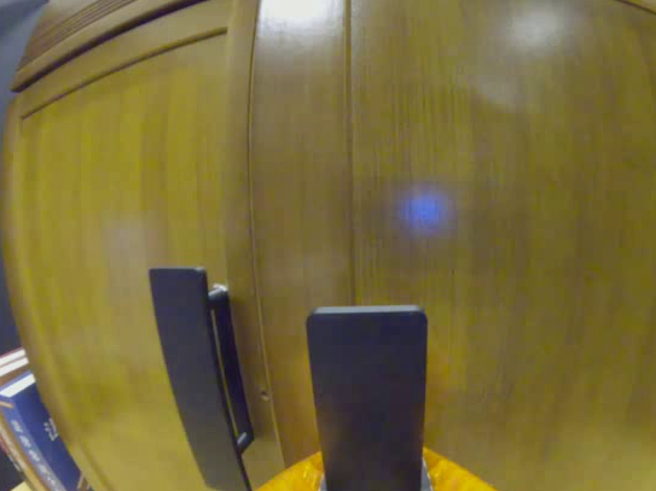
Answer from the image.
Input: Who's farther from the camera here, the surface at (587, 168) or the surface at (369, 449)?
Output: It would be the surface at (587, 168).
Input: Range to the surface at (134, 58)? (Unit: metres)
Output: Somewhere near 0.192 meters.
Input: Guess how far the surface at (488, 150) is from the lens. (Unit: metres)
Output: I'd estimate 0.143 meters.
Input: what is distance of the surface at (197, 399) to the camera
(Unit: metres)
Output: Somewhere near 0.157 meters.
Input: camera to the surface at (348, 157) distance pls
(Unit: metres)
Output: Roughly 0.158 meters.
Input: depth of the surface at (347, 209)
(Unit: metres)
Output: It's roughly 0.160 meters from the lens.
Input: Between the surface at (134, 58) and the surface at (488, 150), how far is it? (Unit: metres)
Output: Around 0.211 meters.
